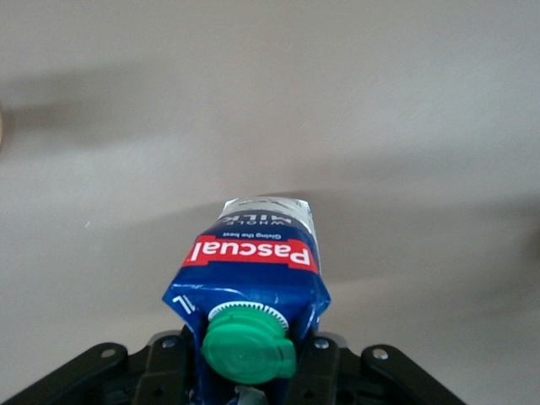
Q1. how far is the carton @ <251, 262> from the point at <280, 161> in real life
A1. The distance is about 228 mm.

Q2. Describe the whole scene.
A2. A blue Pascual whole milk carton with a green cap sits between the black fingers of a gripper at the bottom of the view. Its label appears upside down, and the background is a plain, pale grey surface with soft shadows.

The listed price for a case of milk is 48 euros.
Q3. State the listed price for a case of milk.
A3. 48 euros

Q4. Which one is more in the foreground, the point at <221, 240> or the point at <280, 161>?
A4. The point at <221, 240>, it seems.

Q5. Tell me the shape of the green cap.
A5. The green cap is round, with a small tab on one side.

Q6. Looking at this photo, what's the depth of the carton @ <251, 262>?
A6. Roughly 127 mm from the viewpoint.

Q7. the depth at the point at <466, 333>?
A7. 379 mm or so.

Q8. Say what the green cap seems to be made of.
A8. The green cap seems to be made of plastic.

